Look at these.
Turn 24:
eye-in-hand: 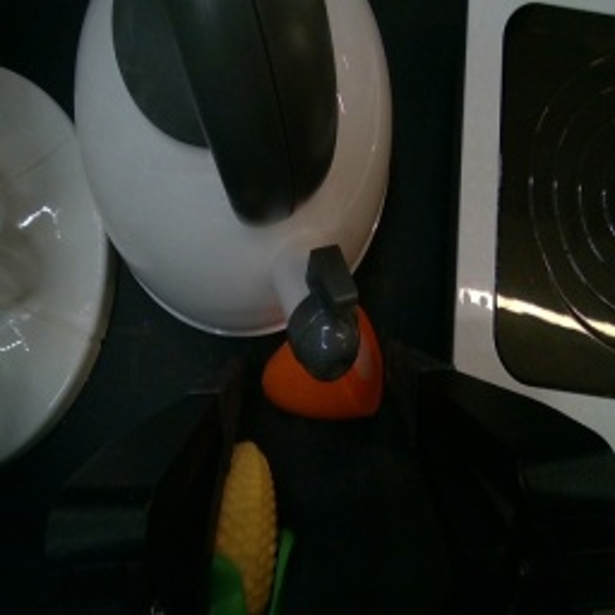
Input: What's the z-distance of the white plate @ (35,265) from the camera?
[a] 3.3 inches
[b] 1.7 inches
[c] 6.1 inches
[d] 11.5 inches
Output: c
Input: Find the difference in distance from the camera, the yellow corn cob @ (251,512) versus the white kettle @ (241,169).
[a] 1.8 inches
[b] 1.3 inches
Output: a
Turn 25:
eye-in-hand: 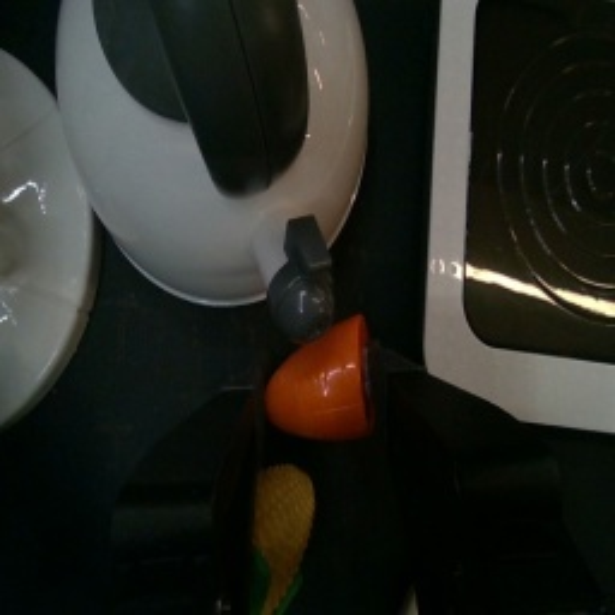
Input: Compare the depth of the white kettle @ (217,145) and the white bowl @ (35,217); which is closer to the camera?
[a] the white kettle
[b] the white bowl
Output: a
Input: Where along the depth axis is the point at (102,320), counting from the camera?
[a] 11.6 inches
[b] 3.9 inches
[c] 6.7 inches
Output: c
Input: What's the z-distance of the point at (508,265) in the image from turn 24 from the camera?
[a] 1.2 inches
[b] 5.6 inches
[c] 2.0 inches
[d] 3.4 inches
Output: b
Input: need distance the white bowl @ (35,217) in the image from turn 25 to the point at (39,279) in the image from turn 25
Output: 0.8 inches.
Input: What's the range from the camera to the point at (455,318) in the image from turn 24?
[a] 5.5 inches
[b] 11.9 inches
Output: a
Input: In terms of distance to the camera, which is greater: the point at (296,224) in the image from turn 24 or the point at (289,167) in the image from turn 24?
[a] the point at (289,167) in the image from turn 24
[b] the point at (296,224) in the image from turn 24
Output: b
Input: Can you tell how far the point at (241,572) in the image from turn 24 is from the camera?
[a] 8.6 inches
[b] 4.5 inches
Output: b
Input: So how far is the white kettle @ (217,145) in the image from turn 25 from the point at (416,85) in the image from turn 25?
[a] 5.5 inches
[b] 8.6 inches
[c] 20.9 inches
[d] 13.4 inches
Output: a
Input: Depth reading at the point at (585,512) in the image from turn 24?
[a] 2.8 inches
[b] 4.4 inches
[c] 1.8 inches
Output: a
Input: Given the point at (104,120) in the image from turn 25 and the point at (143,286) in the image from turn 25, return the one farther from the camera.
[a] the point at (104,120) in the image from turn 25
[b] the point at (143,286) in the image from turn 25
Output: b
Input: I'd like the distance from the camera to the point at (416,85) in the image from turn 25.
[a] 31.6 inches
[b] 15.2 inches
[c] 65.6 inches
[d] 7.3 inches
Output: d
